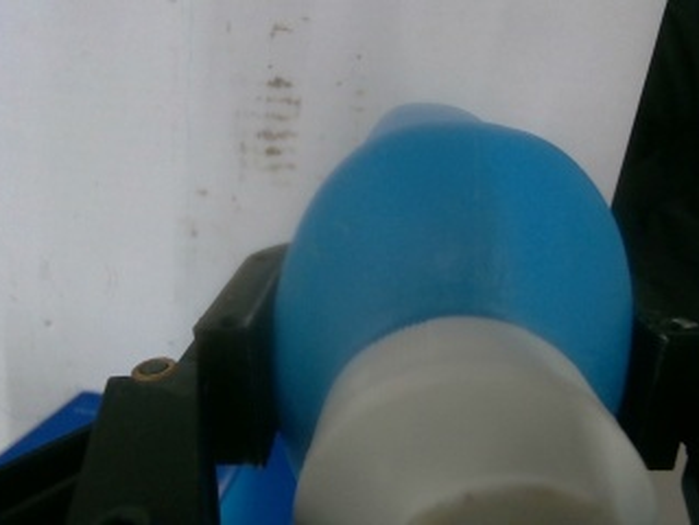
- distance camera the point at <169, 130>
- 13.4 inches
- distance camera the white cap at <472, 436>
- 1.9 inches
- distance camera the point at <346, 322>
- 3.0 inches
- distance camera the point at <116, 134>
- 13.6 inches
